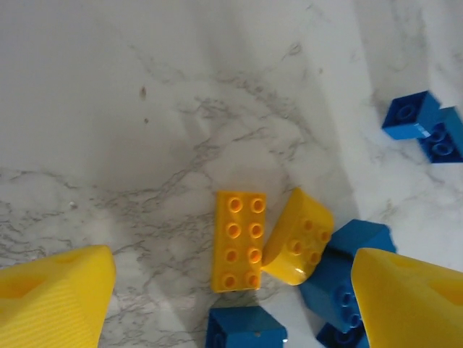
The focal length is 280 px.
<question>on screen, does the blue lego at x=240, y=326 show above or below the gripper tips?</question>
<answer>Below</answer>
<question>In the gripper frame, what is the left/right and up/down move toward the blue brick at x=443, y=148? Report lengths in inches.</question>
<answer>7.3 inches right, 1.2 inches down</answer>
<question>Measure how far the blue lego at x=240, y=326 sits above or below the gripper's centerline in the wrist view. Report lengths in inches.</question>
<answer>3.4 inches down</answer>
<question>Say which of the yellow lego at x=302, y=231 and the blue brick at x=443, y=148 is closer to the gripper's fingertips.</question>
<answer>The yellow lego</answer>
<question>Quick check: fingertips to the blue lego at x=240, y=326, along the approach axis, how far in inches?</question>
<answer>1.2 inches</answer>
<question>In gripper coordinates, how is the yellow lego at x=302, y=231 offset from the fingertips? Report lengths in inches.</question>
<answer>1.8 inches right, 2.1 inches down, 3.0 inches forward</answer>
